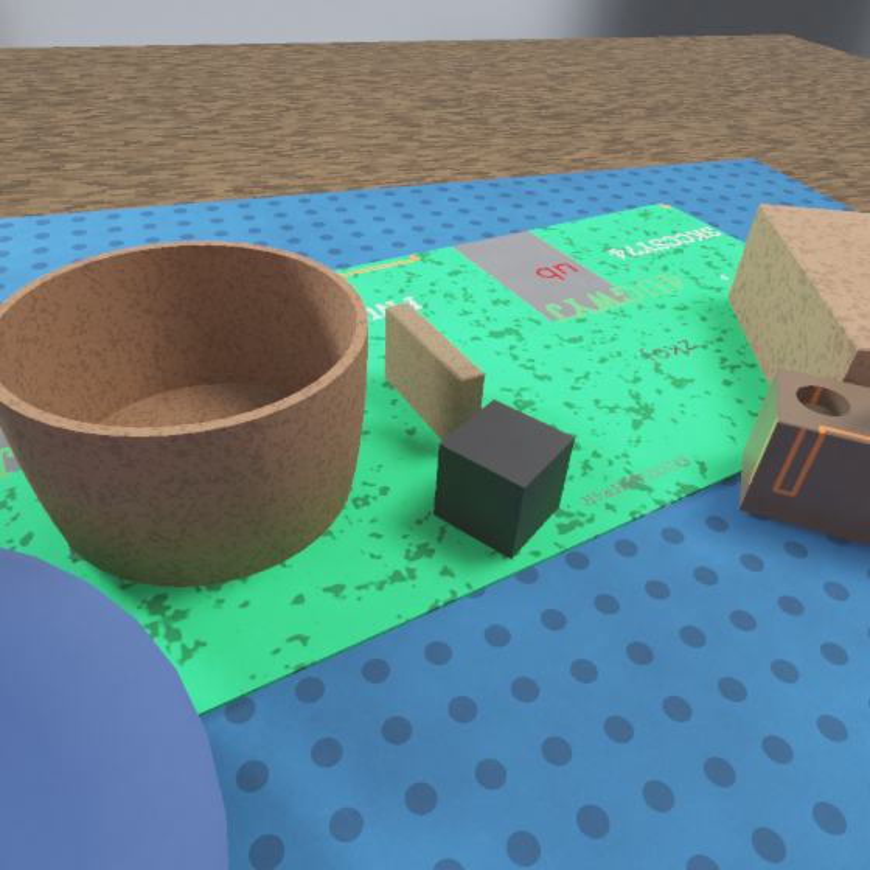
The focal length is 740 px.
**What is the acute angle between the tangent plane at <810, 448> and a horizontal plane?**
Approximately 90 degrees.

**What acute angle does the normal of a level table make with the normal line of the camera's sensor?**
Approximately 51 degrees.

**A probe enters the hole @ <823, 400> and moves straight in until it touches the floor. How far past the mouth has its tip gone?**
Approximately 8 mm.

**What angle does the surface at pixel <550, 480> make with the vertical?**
Approximately 0 degrees.

